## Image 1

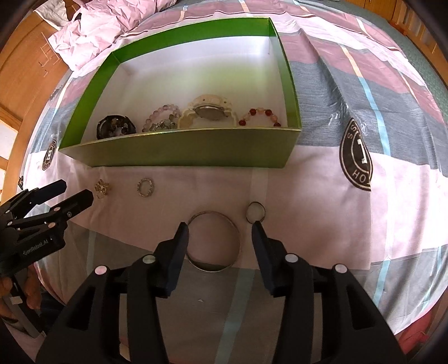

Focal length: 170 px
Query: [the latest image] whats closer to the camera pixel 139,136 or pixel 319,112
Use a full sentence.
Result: Checking pixel 139,136 against pixel 319,112, the one with less depth is pixel 139,136.
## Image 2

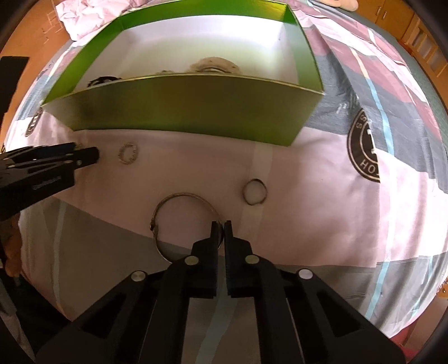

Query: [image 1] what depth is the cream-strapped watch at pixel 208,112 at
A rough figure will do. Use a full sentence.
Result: The scene depth at the cream-strapped watch at pixel 208,112 is 7 inches.
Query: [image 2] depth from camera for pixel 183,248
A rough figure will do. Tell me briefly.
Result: The distance between the lens and pixel 183,248 is 5 inches.
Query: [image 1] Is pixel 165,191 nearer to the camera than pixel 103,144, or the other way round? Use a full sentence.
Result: Between pixel 103,144 and pixel 165,191, the lens is nearest to pixel 103,144.
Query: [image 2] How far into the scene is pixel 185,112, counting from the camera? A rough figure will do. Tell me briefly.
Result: Looking through the camera, pixel 185,112 is about 5 inches away.
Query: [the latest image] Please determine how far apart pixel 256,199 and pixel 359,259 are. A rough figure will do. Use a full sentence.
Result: Measured in 3D, the distance from pixel 256,199 to pixel 359,259 is 5 inches.
